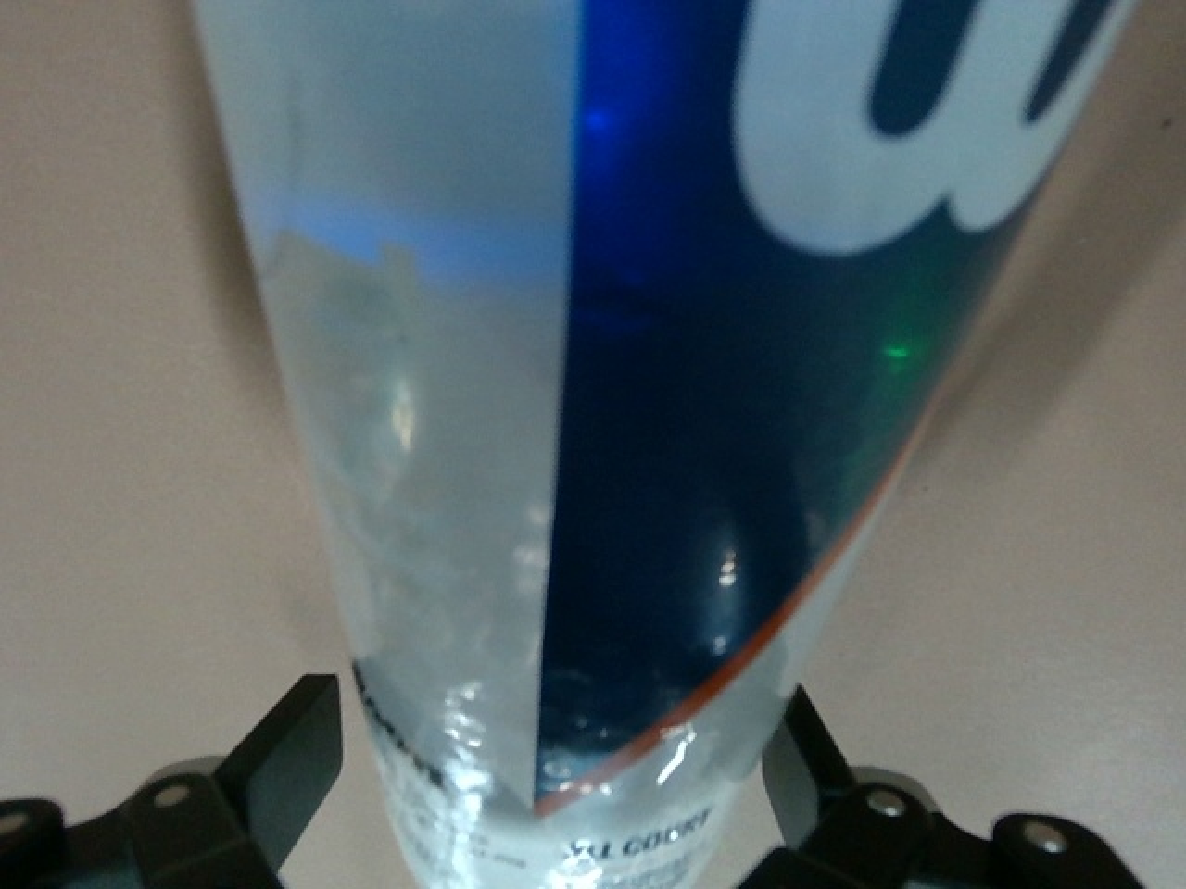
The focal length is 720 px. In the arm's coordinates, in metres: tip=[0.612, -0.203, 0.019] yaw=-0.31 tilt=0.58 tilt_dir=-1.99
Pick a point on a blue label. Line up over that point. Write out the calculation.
Blue label: pixel (612, 463)
Going straight down, the gripper lands at: (565, 630)
Gap right in the picture ≈ 0.015 m
Gap up in the picture ≈ 0.099 m
Picture right, in the arm's axes = (cos(yaw), sin(yaw)) = (cos(-0.31), sin(-0.31)) = (0.952, -0.305)
Picture up, in the arm's axes = (-sin(yaw), cos(yaw)) = (0.305, 0.952)
Move = gap right × picture right + gap up × picture up = 0.015 × (0.952, -0.305) + 0.099 × (0.305, 0.952) = (0.044, 0.090) m
New position = tip + move = (0.612, -0.203) + (0.044, 0.090) = (0.656, -0.113) m
Length of the move = √(0.044² + 0.090²) = 0.100 m
Lined up already (within 0.02 m)? 0.100 ≥ 0.02, so no
